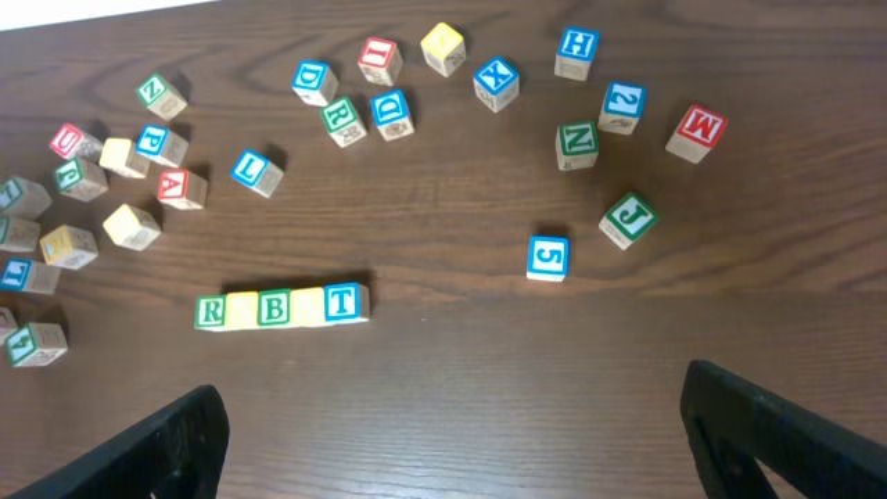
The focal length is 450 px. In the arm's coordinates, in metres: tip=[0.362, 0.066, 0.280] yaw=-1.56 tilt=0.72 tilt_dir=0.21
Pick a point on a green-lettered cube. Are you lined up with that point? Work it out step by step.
Green-lettered cube: pixel (629, 219)
Where the gripper would land if lowered straight down: (498, 386)
Error right in the image ≈ 0.107 m
Error up in the image ≈ 0.127 m
Image right, in the arm's axes = (cos(yaw), sin(yaw)) = (cos(-1.56), sin(-1.56)) = (0.011, -1.000)
Image up, in the arm's axes = (-sin(yaw), cos(yaw)) = (1.000, 0.011)
Move = error right * image right + error up * image up = 0.107 * (0.011, -1.000) + 0.127 * (1.000, 0.011) = (0.128, -0.106) m
Goal = tip + move = (0.362, 0.066) + (0.128, -0.106) = (0.490, -0.040) m
Length of the move = sqrt(0.128^2 + (-0.106)^2) = 0.166 m
Lined up (within 0.02 m)? 0.166 >= 0.02, so no
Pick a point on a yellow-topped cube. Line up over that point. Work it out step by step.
Yellow-topped cube: pixel (441, 42)
Where the gripper would land if lowered straight down: (498, 386)
Error right in the image ≈ -0.043 m
Error up in the image ≈ 0.305 m
Image right, in the arm's axes = (cos(yaw), sin(yaw)) = (cos(-1.56), sin(-1.56)) = (0.011, -1.000)
Image up, in the arm's axes = (-sin(yaw), cos(yaw)) = (1.000, 0.011)
Move = error right * image right + error up * image up = -0.043 * (0.011, -1.000) + 0.305 * (1.000, 0.011) = (0.305, 0.046) m
Goal = tip + move = (0.362, 0.066) + (0.305, 0.046) = (0.667, 0.112) m
Length of the move = sqrt(0.305^2 + 0.046^2) = 0.308 m
Already lined up (within 0.02 m)? 0.308 >= 0.02, so no
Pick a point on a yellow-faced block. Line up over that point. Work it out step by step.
Yellow-faced block: pixel (241, 302)
Where the gripper would land if lowered straight down: (498, 386)
Error right in the image ≈ -0.218 m
Error up in the image ≈ 0.066 m
Image right, in the arm's axes = (cos(yaw), sin(yaw)) = (cos(-1.56), sin(-1.56)) = (0.011, -1.000)
Image up, in the arm's axes = (-sin(yaw), cos(yaw)) = (1.000, 0.011)
Move = error right * image right + error up * image up = -0.218 * (0.011, -1.000) + 0.066 * (1.000, 0.011) = (0.064, 0.219) m
Goal = tip + move = (0.362, 0.066) + (0.064, 0.219) = (0.426, 0.285) m
Length of the move = sqrt(0.064^2 + 0.219^2) = 0.228 m
Already lined up (within 0.02 m)? 0.228 >= 0.02, so no
